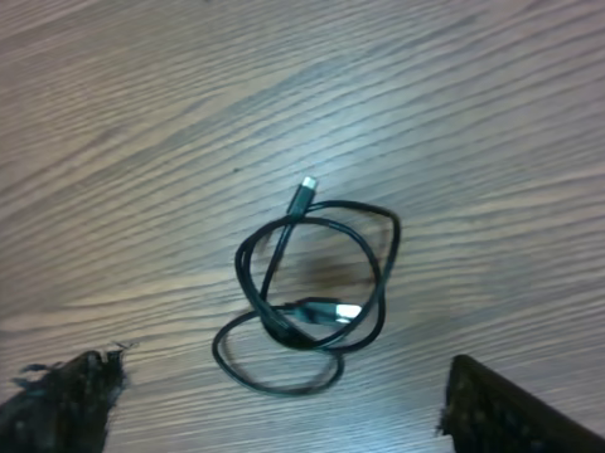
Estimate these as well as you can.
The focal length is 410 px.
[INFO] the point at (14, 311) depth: 310 mm
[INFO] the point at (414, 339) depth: 284 mm
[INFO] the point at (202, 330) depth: 297 mm
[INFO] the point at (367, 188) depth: 283 mm
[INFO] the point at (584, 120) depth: 269 mm
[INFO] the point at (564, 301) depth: 274 mm
